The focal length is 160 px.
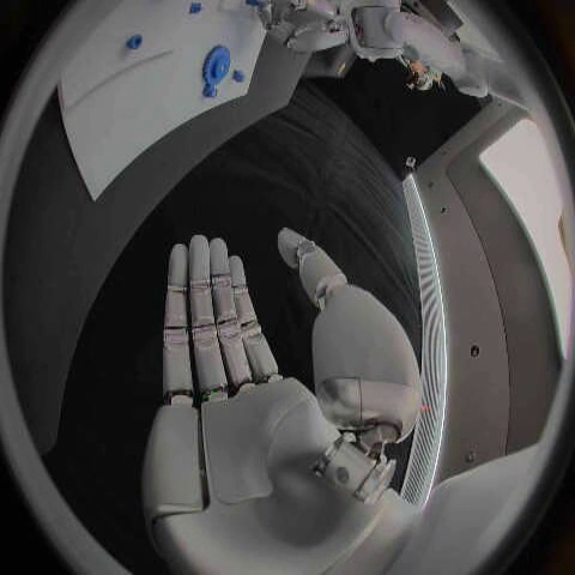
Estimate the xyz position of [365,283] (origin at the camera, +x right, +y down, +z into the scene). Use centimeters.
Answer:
(50.5, -1.3, 90.5)

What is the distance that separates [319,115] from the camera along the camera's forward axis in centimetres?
132.7

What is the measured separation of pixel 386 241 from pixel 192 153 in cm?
137.0

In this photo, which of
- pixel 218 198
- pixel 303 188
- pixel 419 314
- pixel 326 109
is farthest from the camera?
pixel 326 109

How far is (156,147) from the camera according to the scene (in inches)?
7.16

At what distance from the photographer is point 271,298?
64.0cm

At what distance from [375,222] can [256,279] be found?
107.5 centimetres

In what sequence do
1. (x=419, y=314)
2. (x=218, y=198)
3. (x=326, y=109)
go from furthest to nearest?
1. (x=326, y=109)
2. (x=419, y=314)
3. (x=218, y=198)

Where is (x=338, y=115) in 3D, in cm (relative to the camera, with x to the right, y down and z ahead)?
(72.2, -176.7, 157.4)

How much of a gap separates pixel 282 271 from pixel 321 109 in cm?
180.7

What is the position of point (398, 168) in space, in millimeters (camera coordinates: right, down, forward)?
(1808, -1475, 1887)

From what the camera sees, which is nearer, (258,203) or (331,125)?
(258,203)

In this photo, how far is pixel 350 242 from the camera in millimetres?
936

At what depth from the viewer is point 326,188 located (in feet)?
3.21

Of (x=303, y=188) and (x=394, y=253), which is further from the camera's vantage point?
(x=394, y=253)

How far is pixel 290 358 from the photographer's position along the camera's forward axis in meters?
0.61

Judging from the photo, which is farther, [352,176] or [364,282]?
[352,176]

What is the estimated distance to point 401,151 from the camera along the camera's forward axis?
1.65 meters

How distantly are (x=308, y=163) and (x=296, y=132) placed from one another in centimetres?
31.1

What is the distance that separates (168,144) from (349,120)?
8.262ft

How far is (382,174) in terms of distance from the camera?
1.60 m

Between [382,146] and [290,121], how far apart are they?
1.67 metres

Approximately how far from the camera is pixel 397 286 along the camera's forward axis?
106.2 centimetres
